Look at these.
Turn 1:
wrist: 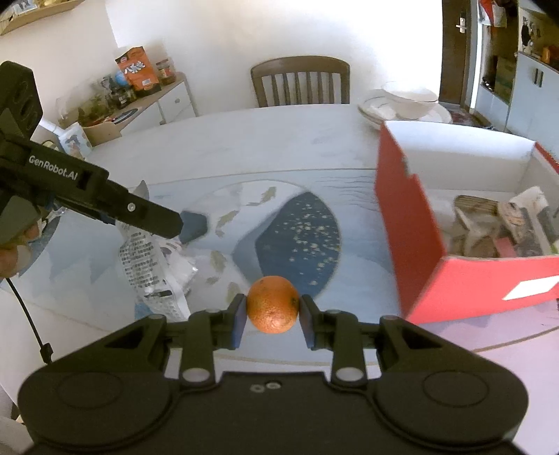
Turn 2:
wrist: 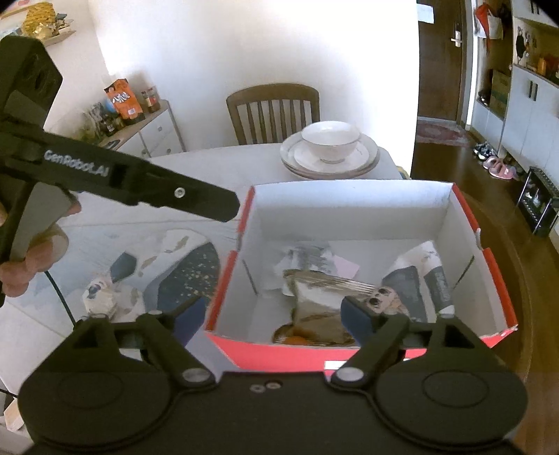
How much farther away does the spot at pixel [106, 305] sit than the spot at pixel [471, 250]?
9.7 centimeters
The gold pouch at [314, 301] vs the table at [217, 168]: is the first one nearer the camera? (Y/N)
Y
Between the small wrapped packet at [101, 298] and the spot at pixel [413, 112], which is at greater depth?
the spot at pixel [413, 112]
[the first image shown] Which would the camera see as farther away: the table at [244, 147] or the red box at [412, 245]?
the table
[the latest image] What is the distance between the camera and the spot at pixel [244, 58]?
99.9 centimeters
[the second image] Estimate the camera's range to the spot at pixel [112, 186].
9.0 centimeters
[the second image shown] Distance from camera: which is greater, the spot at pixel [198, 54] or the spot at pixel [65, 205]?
the spot at pixel [198, 54]
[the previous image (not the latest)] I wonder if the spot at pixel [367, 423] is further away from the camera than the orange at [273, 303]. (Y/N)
N
